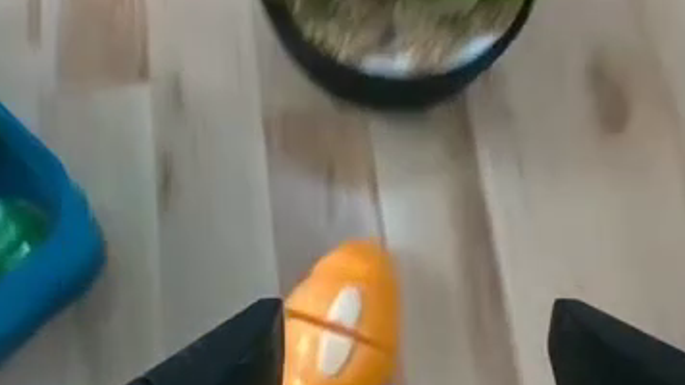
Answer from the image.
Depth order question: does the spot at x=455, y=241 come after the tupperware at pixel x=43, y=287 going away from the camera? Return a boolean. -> true
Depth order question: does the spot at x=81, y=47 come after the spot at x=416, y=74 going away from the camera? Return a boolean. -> true
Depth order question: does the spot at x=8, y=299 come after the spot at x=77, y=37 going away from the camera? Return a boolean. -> false
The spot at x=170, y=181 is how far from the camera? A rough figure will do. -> Roughly 25 centimeters.
